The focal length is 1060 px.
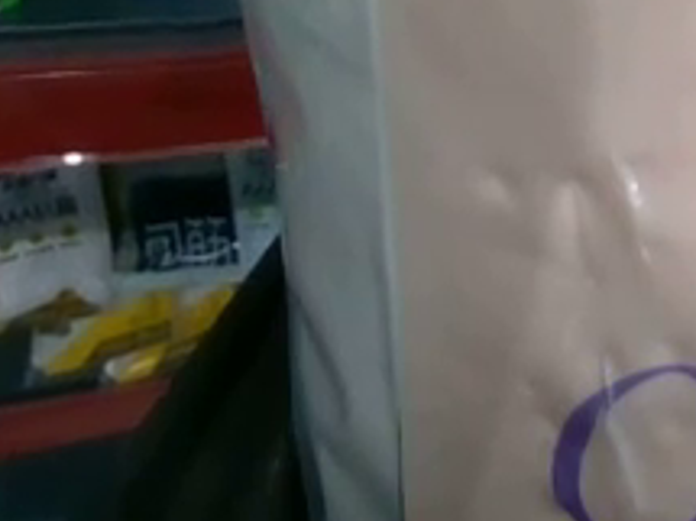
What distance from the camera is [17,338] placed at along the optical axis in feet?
2.357

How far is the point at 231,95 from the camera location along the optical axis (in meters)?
0.376

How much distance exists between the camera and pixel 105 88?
0.361 meters

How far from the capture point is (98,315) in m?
0.694

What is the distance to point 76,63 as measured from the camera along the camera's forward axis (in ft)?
1.164

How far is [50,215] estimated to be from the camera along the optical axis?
67.7 centimetres

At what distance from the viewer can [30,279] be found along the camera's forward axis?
67.6 cm

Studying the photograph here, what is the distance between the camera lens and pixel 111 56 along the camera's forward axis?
357 millimetres
